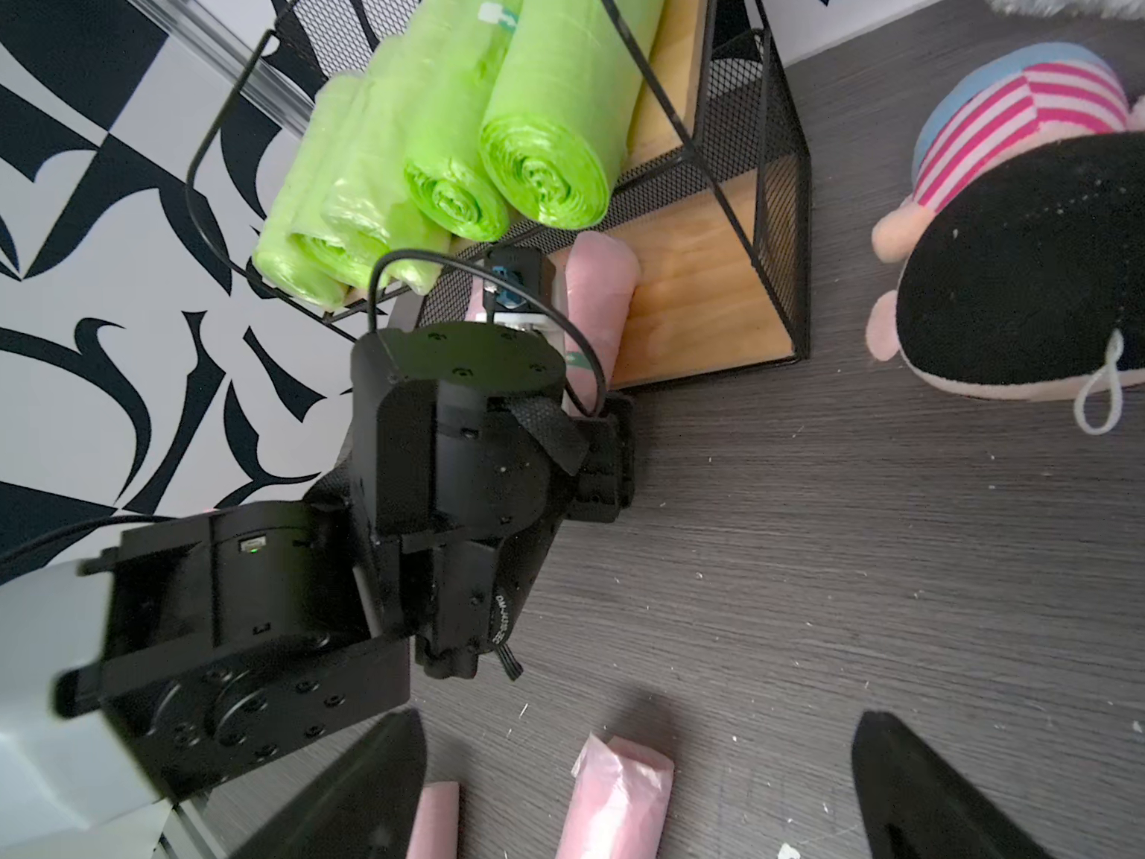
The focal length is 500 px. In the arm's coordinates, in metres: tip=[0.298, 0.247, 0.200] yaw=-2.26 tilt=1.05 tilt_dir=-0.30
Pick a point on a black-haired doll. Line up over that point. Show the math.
Black-haired doll: at (1080, 264)
Spot straight below the gripper: (872, 730)
Error right in the picture ≈ 0.111 m
Error up in the picture ≈ 0.133 m
Picture right, in the arm's axes = (cos(yaw), sin(yaw)) = (cos(-2.26), sin(-2.26)) = (-0.636, -0.772)
Picture up, in the arm's axes = (-sin(yaw), cos(yaw)) = (0.772, -0.636)
Move = error right · picture right + error up · picture up = 0.111 · (-0.636, -0.772) + 0.133 · (0.772, -0.636) = (0.032, -0.170) m
Target = tip + move = (0.298, 0.247) + (0.032, -0.170) = (0.330, 0.077) m
Distance to move = √(0.032² + (-0.170)²) = 0.173 m
Lined up already (within 0.02 m)? 0.173 ≥ 0.02, so no
